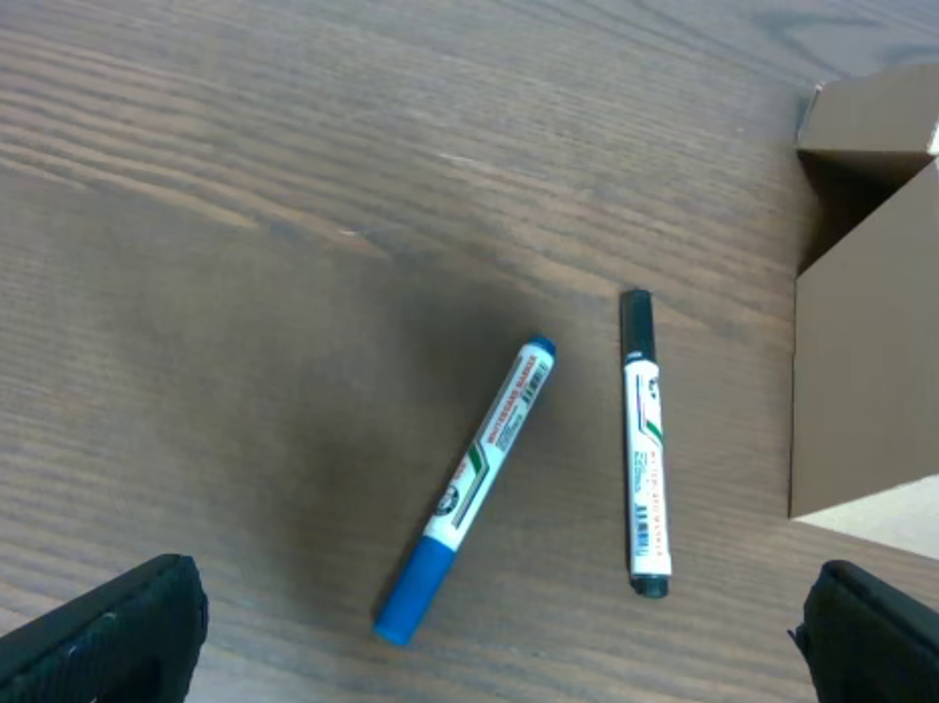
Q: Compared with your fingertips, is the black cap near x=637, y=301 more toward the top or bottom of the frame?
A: The black cap near x=637, y=301 is nearer the top of the frame than the fingertips.
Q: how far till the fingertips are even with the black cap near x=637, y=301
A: In the pointing direction, the distance still to close between the jaws and the black cap near x=637, y=301 is 22.6 cm.
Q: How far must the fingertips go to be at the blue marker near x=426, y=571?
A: Distance from the fingertips to the blue marker near x=426, y=571: 15.9 cm.
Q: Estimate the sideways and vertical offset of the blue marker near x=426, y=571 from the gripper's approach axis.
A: In the tool frame, pointing the fingers straight at the blue marker near x=426, y=571 calls for a shift of 2.7 cm to the left and 10.6 cm down.
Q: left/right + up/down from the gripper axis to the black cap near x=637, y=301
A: The in-plane displacement from the gripper axis to the black cap near x=637, y=301 amounts to 6.6 cm to the right and 3.9 cm down.
